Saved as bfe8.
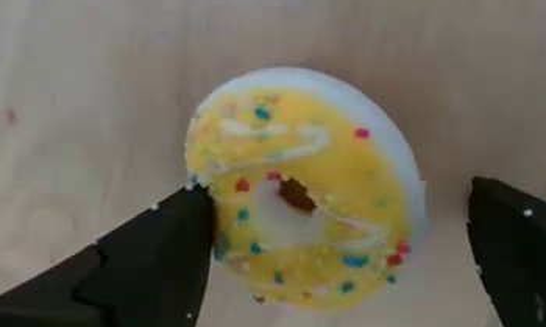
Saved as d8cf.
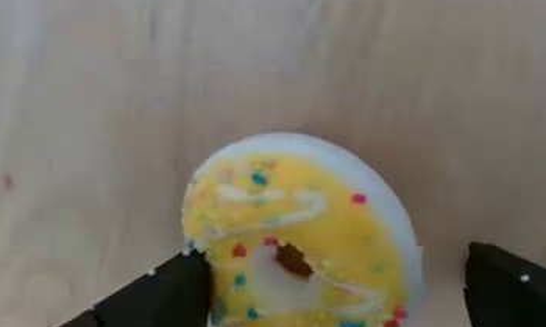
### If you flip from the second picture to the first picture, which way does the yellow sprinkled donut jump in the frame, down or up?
up

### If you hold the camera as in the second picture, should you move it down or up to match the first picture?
down

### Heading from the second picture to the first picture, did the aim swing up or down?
down

